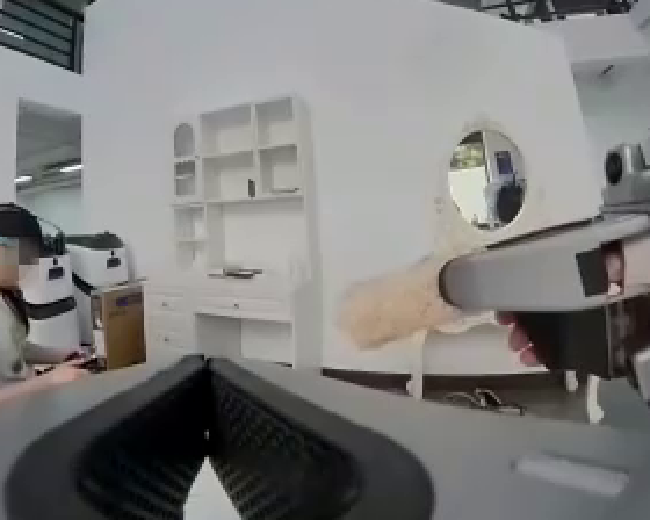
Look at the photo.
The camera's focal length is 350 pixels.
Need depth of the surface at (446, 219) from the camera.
approximately 2.19m
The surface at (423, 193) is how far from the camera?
approximately 2.20m
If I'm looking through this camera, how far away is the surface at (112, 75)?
approximately 2.56m
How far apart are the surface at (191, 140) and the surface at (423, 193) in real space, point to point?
approximately 1.62m
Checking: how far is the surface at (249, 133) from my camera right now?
approximately 2.31m
